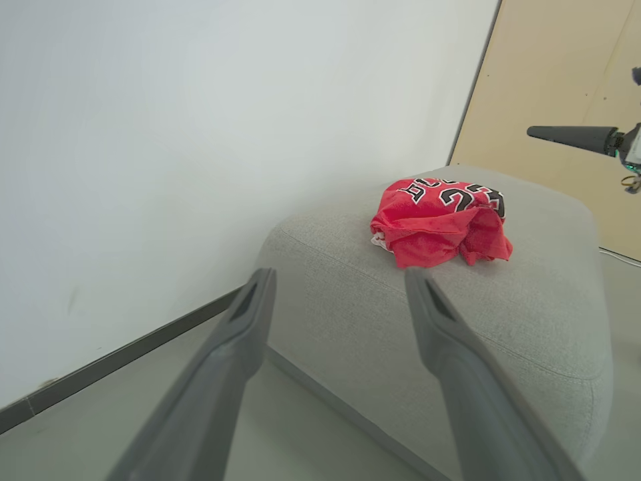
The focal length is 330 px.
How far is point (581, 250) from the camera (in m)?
0.626
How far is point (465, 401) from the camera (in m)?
0.071
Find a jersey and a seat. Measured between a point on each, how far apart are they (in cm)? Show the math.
Jersey: pixel (440, 220), depth ≈ 42.5 cm
Seat: pixel (520, 314), depth ≈ 40.6 cm
Offset in the image plane ≈ 15.2 cm
Depth offset = 42.5 − 40.6 = 1.9 cm
Distance = √(offset in the image plane² + depth offset²) = √(15.2² + 1.9²) = 15.3 cm
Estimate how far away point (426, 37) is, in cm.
112.5
